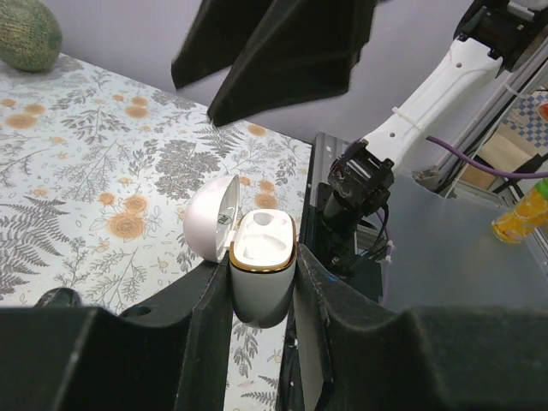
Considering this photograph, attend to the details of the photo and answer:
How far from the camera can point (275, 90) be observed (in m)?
0.184

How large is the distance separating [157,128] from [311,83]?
48.6 cm

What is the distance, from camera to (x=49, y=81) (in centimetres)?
61.4

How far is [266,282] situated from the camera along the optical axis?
0.107 metres

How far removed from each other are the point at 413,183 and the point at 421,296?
325mm

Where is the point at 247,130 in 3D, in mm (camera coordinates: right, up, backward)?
(-42, 163, -702)

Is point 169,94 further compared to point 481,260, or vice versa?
point 169,94

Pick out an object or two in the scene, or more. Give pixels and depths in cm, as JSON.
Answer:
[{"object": "case", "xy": [261, 253], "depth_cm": 11.3}]

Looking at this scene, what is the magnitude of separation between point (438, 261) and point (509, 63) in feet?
1.072

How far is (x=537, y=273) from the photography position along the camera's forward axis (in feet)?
2.164

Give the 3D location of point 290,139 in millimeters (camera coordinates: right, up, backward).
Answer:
(51, 149, -730)

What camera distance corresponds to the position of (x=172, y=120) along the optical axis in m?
0.647

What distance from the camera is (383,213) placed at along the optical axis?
64.1 cm

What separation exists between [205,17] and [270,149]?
489 mm

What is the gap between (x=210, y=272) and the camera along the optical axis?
104mm

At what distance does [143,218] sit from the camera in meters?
0.459

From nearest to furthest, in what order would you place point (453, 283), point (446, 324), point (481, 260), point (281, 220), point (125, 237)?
point (446, 324), point (281, 220), point (125, 237), point (453, 283), point (481, 260)

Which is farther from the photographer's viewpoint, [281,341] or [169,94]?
[169,94]
